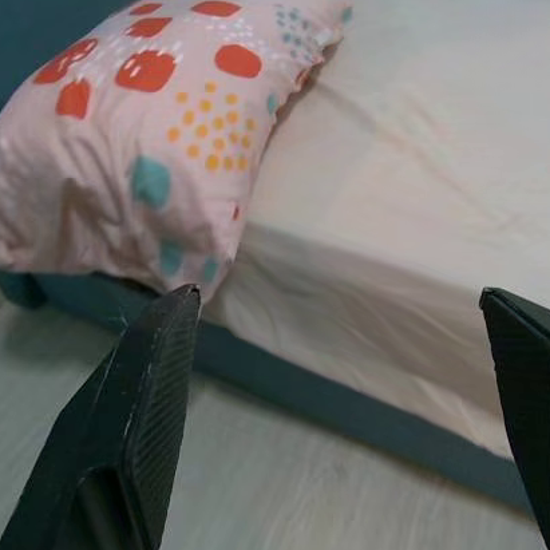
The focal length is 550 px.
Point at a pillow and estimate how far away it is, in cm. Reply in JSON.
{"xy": [117, 165], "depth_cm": 55.9}
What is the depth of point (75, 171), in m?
0.57
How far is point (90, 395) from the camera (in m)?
0.08
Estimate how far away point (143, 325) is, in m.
0.09
